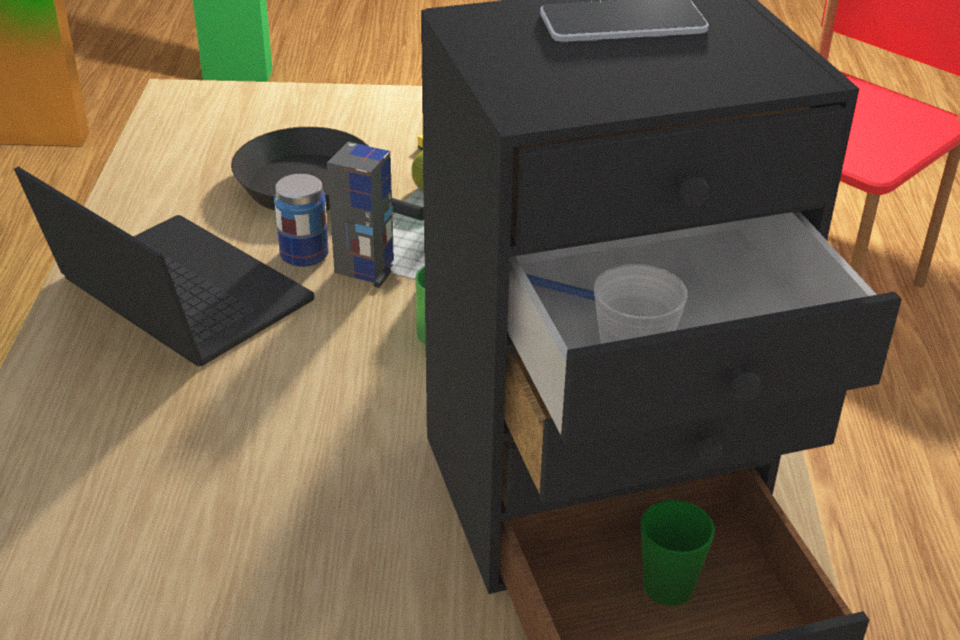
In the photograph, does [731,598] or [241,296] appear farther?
[241,296]

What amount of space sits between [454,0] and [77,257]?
2.942 metres

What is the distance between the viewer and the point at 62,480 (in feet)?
5.240

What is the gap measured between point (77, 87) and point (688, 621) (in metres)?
2.776

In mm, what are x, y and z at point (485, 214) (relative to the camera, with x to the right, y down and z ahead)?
(5, -99, 1196)

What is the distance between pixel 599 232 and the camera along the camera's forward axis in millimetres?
1181

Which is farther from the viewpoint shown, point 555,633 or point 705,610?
point 705,610

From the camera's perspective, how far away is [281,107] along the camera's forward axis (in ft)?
7.851

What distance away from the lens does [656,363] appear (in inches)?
43.36

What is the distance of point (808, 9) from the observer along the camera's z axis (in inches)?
178.32

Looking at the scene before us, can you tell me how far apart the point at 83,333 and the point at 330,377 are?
1.233 feet

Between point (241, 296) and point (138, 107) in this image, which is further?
point (138, 107)

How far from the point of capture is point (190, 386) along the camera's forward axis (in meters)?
1.745

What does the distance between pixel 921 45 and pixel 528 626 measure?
6.686ft

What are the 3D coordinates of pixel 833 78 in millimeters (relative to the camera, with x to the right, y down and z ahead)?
(333, -228, 1202)

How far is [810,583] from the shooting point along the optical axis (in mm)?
1387

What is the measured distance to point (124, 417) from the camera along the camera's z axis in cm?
169.3
